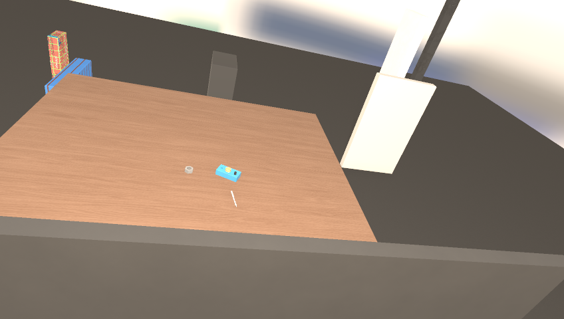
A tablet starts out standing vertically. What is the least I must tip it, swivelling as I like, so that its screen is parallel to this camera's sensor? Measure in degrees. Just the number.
32

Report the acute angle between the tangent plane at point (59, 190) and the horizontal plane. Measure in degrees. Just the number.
0

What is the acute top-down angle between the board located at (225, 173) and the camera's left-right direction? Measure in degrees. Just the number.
17

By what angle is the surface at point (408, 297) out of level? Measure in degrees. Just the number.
90

